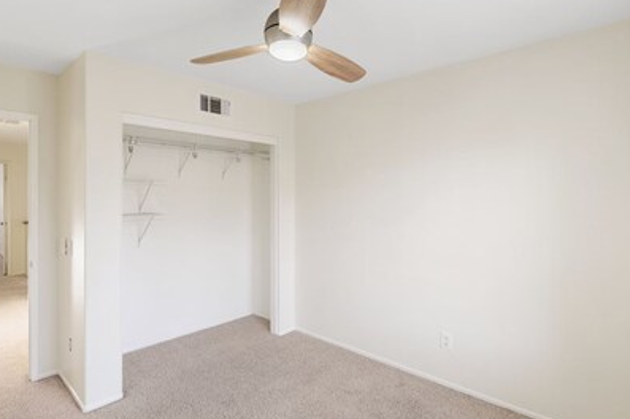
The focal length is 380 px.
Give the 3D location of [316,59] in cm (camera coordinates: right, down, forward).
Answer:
(1, -76, 185)

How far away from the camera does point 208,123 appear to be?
3234 mm

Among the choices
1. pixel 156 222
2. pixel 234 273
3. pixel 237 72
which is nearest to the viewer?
pixel 237 72

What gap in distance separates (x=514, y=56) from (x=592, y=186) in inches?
38.5

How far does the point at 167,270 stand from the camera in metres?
3.83

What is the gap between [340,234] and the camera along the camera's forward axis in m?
3.65

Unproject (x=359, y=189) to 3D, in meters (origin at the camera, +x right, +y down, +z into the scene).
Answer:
(0.40, -0.20, 3.47)

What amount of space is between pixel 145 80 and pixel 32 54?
28.7 inches

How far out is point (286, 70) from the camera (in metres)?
2.93

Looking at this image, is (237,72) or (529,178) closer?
(529,178)

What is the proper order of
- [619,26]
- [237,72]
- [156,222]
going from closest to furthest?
[619,26], [237,72], [156,222]

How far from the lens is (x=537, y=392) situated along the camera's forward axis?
2532 millimetres

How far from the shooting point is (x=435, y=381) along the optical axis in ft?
9.90

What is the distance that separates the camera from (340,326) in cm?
371

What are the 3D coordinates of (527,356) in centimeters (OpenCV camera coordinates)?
(139, 95, 255)

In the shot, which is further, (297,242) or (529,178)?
(297,242)

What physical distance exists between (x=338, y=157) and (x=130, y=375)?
257cm

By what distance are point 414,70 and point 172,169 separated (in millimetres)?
2517

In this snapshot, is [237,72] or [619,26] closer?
[619,26]

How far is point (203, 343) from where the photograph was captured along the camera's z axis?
3.75m

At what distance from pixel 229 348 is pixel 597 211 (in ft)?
10.2

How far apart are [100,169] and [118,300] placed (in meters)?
0.95

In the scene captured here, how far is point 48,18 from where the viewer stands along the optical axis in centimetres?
201
